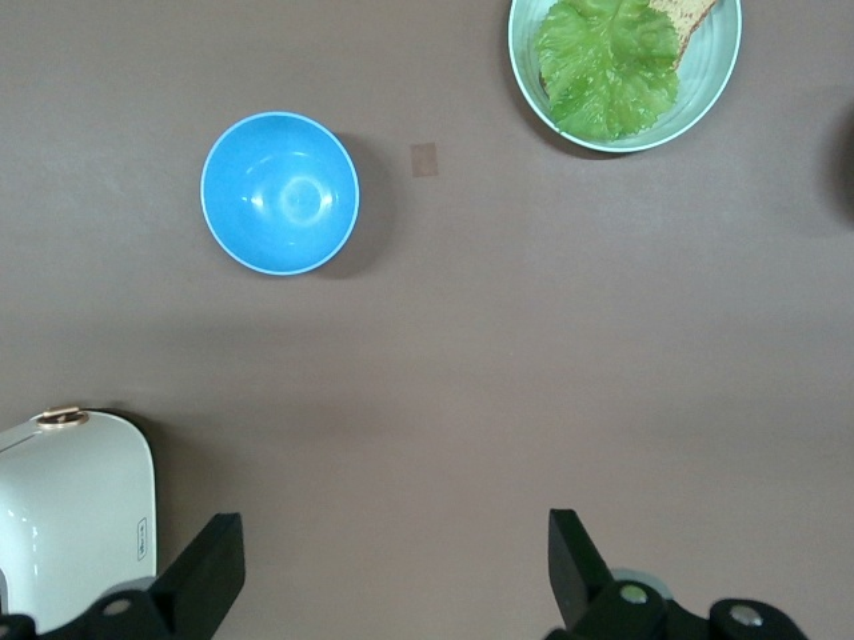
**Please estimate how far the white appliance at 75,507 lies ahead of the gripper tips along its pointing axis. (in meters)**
0.236 m

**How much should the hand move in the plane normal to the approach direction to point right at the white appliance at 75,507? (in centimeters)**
27.4 cm to the left, then 10.4 cm down

